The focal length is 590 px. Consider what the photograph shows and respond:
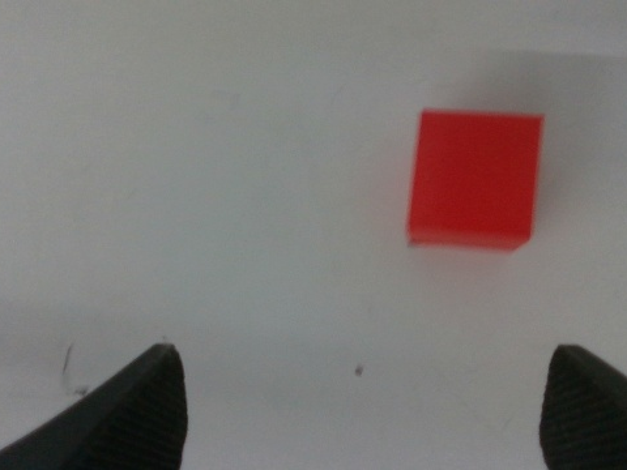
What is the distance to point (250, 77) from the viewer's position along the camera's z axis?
1.016 feet

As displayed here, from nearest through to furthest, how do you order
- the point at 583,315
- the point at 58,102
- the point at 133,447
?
1. the point at 133,447
2. the point at 583,315
3. the point at 58,102

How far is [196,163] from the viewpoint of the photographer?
0.31m

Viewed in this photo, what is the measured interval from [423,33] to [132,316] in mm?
207

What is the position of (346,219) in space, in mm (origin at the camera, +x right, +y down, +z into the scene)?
(17, -8, 295)

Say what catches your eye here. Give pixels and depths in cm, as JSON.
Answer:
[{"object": "red cube", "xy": [474, 176], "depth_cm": 24.2}]

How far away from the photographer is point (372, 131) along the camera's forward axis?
11.69 inches

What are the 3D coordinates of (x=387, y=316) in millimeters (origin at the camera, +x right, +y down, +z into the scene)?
(36, 40, 287)

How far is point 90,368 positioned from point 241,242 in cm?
10.1

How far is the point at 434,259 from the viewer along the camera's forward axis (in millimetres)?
286

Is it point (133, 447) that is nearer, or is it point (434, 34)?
point (133, 447)

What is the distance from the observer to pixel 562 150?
0.28 meters

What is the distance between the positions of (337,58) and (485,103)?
0.08 metres

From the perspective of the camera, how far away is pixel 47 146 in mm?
325

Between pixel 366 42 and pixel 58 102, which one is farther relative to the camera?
pixel 58 102

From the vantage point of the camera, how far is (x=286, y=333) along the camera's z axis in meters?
0.29

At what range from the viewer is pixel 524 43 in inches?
11.36

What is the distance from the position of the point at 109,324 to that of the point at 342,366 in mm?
123
